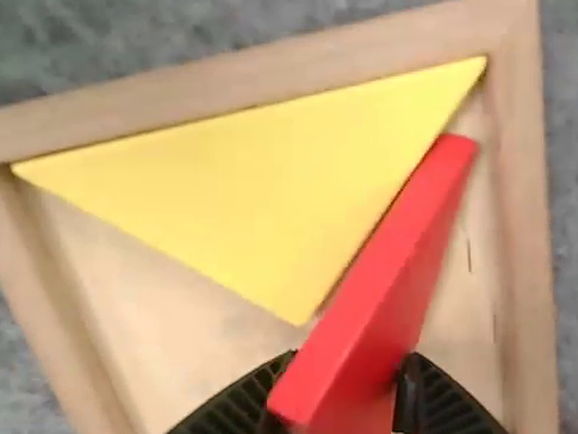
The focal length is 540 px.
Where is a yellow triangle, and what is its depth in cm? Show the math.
Pixel: (263, 197)
Endpoints: (247, 110), (296, 323)
Apparent span = sqrt((296 - 247)**2 + (323 - 110)**2) = 219 px
Real span ~ 5.0 cm
Distance from the camera = focal length * real span / apparent span = 540 * 5.0 / 219 = 12.3 cm
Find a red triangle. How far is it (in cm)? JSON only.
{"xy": [305, 396], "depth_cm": 10.0}
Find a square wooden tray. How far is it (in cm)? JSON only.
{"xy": [136, 339], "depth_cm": 13.8}
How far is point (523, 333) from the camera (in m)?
0.140
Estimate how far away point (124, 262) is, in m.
0.131
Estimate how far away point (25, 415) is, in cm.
14.8
